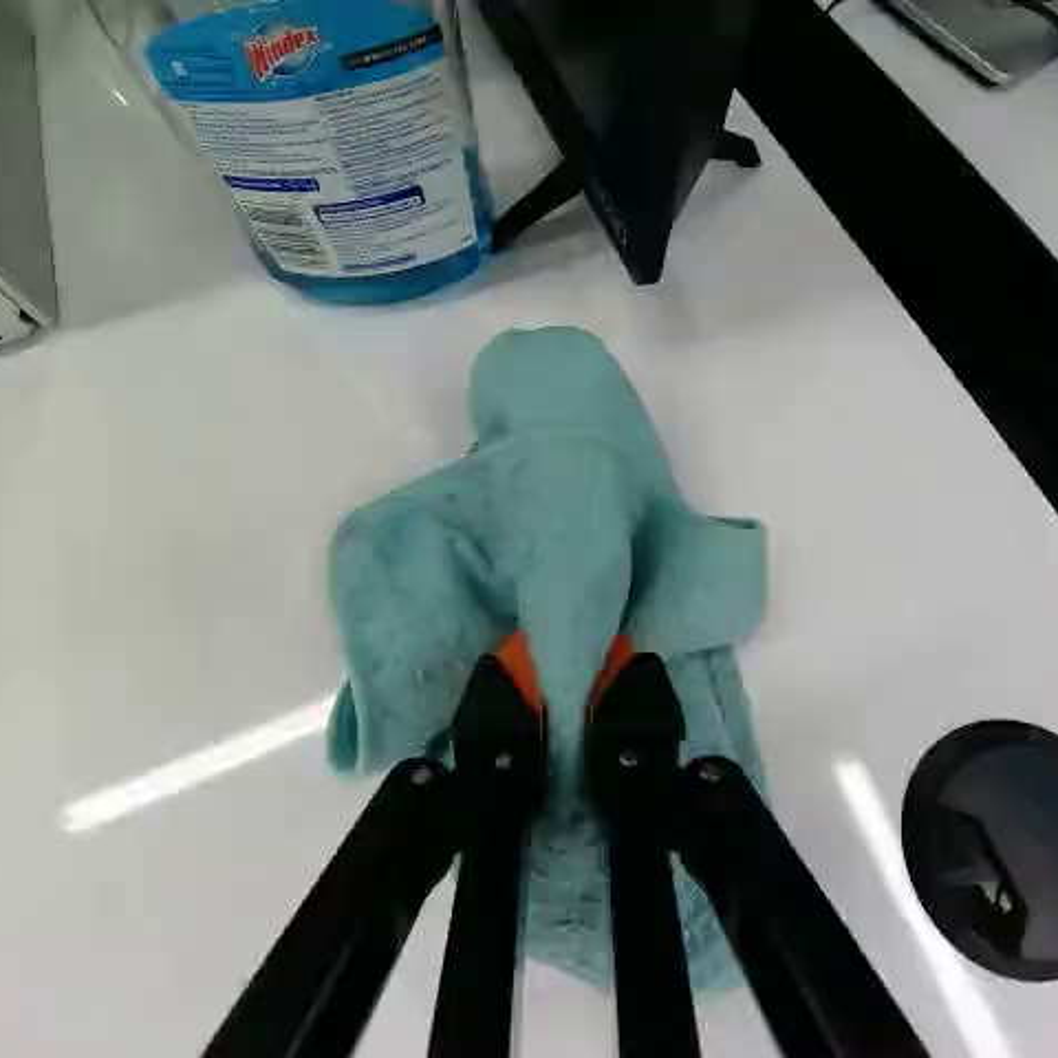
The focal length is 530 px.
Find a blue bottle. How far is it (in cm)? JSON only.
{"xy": [360, 203], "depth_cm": 20.6}
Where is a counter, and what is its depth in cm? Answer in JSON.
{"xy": [131, 532], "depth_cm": 22.8}
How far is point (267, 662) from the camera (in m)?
0.211
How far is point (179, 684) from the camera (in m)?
0.209
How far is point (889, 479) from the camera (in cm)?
23.4
